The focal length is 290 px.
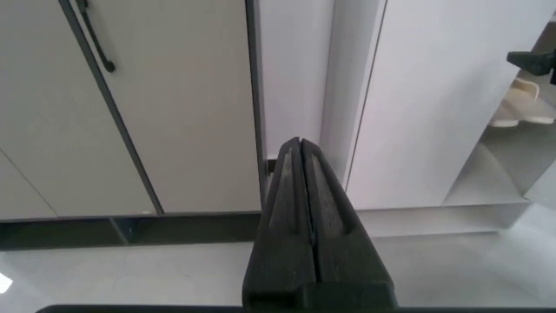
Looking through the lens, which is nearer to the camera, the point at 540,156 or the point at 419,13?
the point at 419,13

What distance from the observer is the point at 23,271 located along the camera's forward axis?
0.74 m

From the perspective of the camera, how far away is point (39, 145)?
1.818 ft

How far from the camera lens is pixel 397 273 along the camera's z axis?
28.97 inches

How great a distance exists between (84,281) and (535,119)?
112.6cm

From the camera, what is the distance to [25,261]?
765 millimetres

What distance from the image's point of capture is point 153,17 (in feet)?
1.35

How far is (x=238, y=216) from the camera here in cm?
82.2

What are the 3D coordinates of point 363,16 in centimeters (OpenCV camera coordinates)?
(14.4, -24.4, 47.5)

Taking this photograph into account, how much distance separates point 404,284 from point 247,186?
47.2 cm

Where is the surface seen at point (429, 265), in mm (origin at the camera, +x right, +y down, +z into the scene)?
(404, 280, 751)

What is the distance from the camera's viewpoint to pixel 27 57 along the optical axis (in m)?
0.44

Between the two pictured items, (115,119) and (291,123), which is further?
(291,123)

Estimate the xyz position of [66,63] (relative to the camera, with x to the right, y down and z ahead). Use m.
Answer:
(-0.343, -0.156, 0.452)

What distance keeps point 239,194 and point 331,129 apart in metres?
0.29

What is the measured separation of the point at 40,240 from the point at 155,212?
0.40 metres

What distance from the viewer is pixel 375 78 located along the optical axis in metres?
0.49

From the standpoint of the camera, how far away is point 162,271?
74.2cm

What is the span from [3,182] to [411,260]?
997 mm

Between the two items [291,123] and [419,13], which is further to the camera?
[291,123]

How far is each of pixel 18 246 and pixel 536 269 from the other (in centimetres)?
141.3
